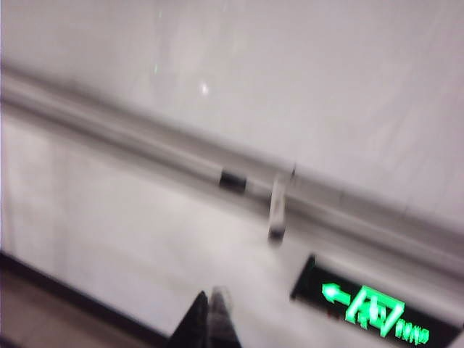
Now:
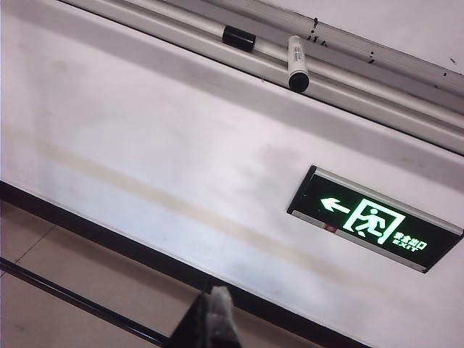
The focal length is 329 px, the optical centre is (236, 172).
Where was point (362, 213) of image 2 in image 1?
[362, 301]
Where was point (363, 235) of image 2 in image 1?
[365, 327]
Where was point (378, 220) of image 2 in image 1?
[378, 310]
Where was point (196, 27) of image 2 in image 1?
[200, 166]
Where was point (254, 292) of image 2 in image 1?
out of view
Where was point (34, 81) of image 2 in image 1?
[58, 173]
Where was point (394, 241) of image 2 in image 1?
[396, 333]
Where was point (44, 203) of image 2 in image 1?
[55, 282]
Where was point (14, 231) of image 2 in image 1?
[24, 311]
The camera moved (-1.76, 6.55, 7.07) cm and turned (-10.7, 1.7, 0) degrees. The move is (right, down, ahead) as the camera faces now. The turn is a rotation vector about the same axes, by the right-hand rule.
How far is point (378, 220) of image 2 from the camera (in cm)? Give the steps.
Same point in image 1: (378, 310)
Lens distortion: small
With the camera's turn undone = (378, 310) rotated by (10.7, -1.7, 0) degrees = (359, 241)
Shift in y = 241 - 220 = 21 px
Pixels from centre = 241 - 172 = 69 px
Depth = (focal length * move down - pixels from centre * move ahead) / shift = (329 * 6.55 - 69 * 7.07) / 21 = (2154.95 - 487.83) / 21 = 1667.12 / 21 = 79.4 cm
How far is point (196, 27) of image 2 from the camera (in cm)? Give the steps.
Same point in image 1: (200, 166)
Lens distortion: small
With the camera's turn undone = (200, 166) rotated by (10.7, -1.7, 0) degrees = (189, 103)
Shift in y = 103 - 27 = 76 px
Pixels from centre = 103 - 172 = -69 px
Depth = (focal length * move down - pixels from centre * move ahead) / shift = (329 * 6.55 - (-69) * 7.07) / 76 = (2154.95 - (-487.83)) / 76 = 2642.78 / 76 = 34.8 cm
